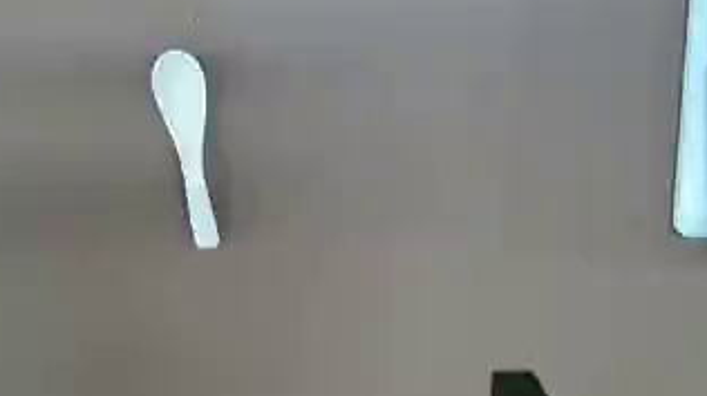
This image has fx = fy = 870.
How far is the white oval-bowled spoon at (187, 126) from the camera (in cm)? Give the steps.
Physical span ≈ 14.5 cm
Edge pixels: (172, 50), (211, 247)
Span in the image = sqrt((211 - 172)^2 + (247 - 50)^2) = 201 px
Distance = focal length * physical span / span in the image = 870 * 14.5 / 201 = 62.8 cm
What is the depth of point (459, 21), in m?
0.61
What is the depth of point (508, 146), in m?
0.62
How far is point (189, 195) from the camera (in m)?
0.62
